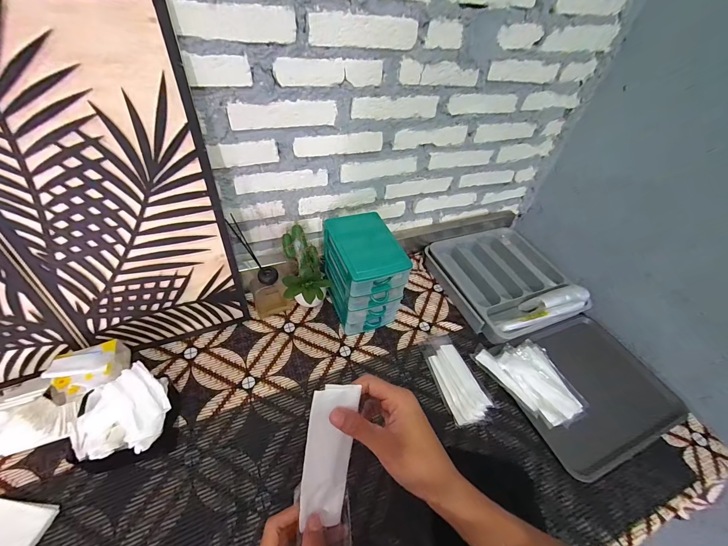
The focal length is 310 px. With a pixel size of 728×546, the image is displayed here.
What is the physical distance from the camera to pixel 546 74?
713 millimetres

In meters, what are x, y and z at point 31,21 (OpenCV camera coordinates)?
(-0.380, -0.287, 0.353)

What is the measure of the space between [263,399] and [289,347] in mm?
123

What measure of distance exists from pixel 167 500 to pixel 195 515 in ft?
0.182

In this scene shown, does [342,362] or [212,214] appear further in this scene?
[342,362]

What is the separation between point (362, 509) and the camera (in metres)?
0.499

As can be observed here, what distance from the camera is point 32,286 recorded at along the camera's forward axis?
0.516 metres

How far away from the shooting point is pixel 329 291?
0.802 meters

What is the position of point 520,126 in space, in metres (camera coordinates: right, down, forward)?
(0.400, -0.376, 0.792)

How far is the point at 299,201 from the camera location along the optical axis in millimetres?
688

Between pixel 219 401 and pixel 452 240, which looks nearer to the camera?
pixel 219 401

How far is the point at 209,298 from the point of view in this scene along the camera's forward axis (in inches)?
26.35

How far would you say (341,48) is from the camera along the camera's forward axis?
20.29 inches

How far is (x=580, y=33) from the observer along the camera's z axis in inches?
26.23

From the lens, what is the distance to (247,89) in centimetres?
50.3

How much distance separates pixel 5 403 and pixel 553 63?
123.4 centimetres

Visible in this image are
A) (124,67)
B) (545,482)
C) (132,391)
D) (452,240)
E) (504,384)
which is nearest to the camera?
(124,67)

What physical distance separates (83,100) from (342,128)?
39.0 cm

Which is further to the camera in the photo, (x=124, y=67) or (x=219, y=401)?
(x=219, y=401)

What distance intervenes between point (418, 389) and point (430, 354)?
88 mm

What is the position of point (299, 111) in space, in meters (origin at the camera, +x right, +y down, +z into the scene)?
(-0.115, -0.290, 0.553)

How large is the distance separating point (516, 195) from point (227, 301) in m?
0.913

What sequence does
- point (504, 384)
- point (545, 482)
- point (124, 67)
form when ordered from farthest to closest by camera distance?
point (504, 384) > point (545, 482) > point (124, 67)
